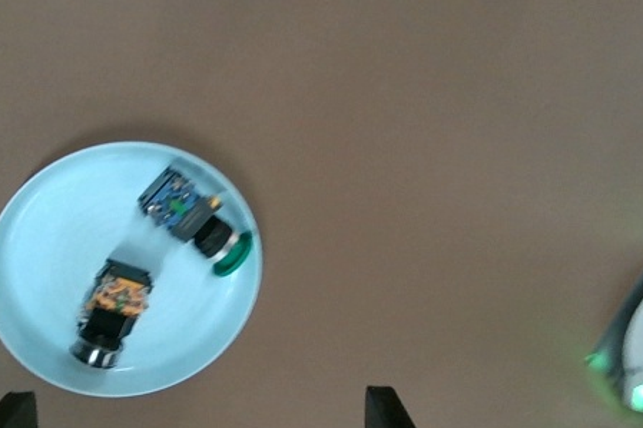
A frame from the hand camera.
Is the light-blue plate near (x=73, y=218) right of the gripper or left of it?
left
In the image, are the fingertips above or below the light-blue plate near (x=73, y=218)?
below
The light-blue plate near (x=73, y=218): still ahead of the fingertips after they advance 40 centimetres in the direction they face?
nope
